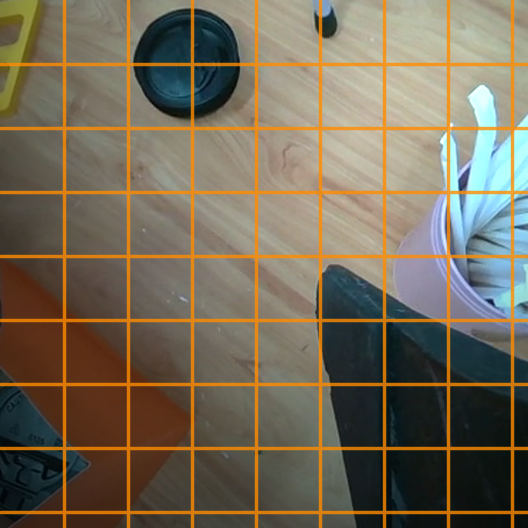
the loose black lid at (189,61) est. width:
9.1 centimetres
